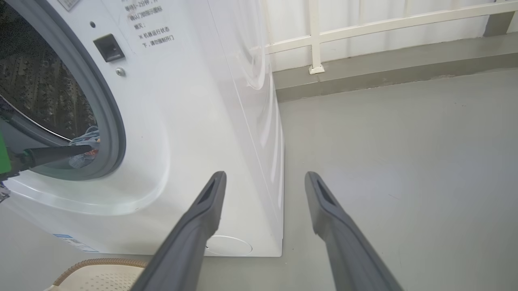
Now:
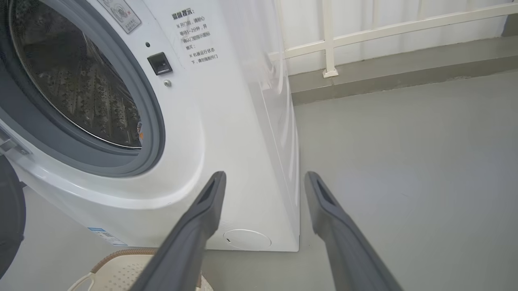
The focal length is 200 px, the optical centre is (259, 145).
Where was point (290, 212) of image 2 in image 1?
[270, 217]
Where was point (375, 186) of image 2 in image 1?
[360, 186]
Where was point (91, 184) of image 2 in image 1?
[50, 188]
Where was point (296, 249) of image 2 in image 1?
[279, 253]
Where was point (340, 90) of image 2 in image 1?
[326, 87]
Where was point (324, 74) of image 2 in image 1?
[310, 70]
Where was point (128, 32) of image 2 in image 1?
[68, 9]
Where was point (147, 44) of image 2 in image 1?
[92, 24]
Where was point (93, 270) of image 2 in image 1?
[56, 283]
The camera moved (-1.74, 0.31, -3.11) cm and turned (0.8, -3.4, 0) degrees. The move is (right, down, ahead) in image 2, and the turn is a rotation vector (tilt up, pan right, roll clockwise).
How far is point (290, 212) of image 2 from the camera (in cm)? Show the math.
In image 1: (270, 217)
Lens distortion: small
With the camera's turn undone = (270, 217) rotated by (-0.8, 3.4, 0) degrees = (282, 221)
Parallax in y = 221 − 212 = 9 px, too small to triangulate
Estimated depth ≈ 36.0 cm
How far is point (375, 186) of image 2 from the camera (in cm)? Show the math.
In image 1: (360, 186)
Lens distortion: small
With the camera's turn undone = (360, 186) rotated by (-0.8, 3.4, 0) degrees = (376, 190)
Parallax in y = 190 − 186 = 4 px, too small to triangulate
Estimated depth ≈ 52.4 cm
